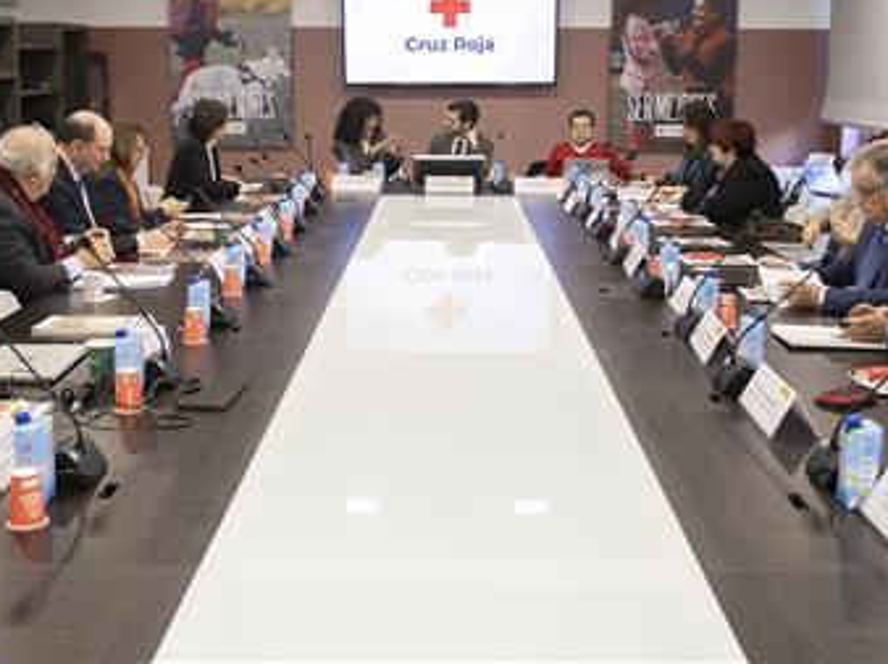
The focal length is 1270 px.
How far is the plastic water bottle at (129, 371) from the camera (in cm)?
253.7
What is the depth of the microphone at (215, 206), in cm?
400.4
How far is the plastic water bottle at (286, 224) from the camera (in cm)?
505.5
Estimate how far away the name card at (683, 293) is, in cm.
342.0
